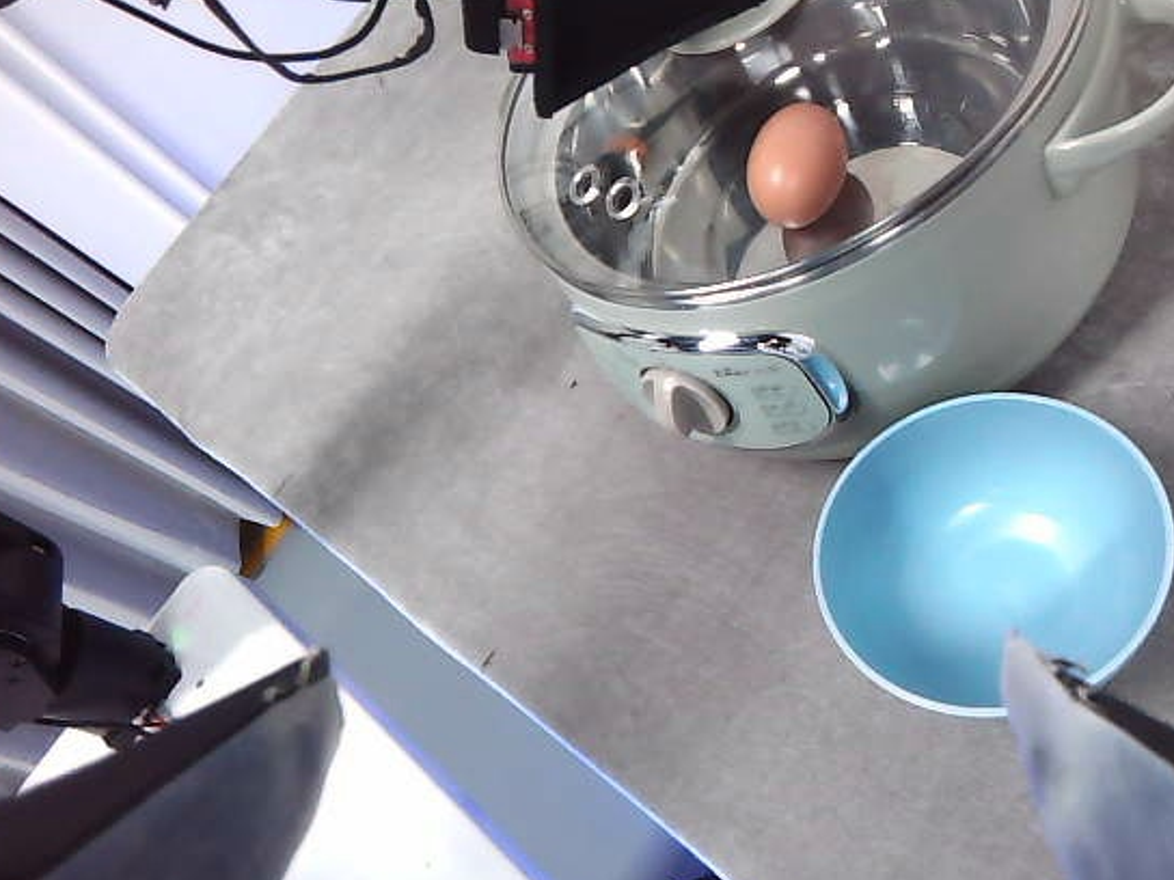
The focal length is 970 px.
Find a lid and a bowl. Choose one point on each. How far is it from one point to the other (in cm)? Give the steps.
Lid: pixel (624, 188), depth ≈ 43.6 cm
Bowl: pixel (998, 514), depth ≈ 38.5 cm
Offset across the image ≈ 20.9 cm
Depth offset = 43.6 − 38.5 = 5.1 cm
Straight-line distance = √(offset across the image² + depth offset²) = √(20.9² + 5.1²) = 21.5 cm
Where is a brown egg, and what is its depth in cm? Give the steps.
Location: (797, 167)
Opposite edges: (797, 104), (797, 227)
Span in pixels = 227 − 104 = 123 px
True span ≈ 5.1 cm
Distance = focal length × true span ÷ span in pixels = 970 × 5.1 ÷ 123 = 40.2 cm
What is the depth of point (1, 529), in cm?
47.2
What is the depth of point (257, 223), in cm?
77.6
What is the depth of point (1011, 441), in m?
0.367
